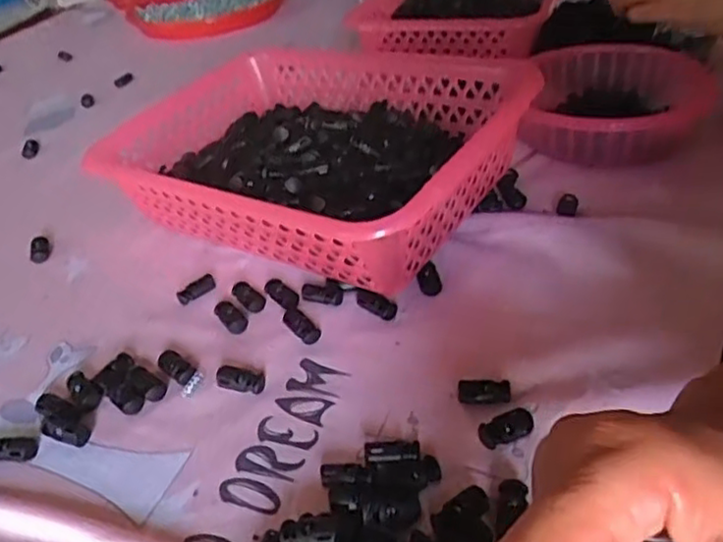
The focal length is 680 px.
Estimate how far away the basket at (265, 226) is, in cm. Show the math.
Edge pixels: (87, 151), (500, 177)
True size ≈ 31.7 cm
Size in pixels = √((500 − 87)² + (177 − 151)²) = 414 px
Distance = focal length × true size ÷ size in pixels = 680 × 31.7 ÷ 414 = 52.1 cm
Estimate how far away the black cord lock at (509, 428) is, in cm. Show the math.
Edge pixels: (479, 440), (532, 416)
True size ≈ 2.9 cm
Size in pixels = √((532 − 479)² + (440 − 416)²) = 58 px
Distance = focal length × true size ÷ size in pixels = 680 × 2.9 ÷ 58 = 34.0 cm
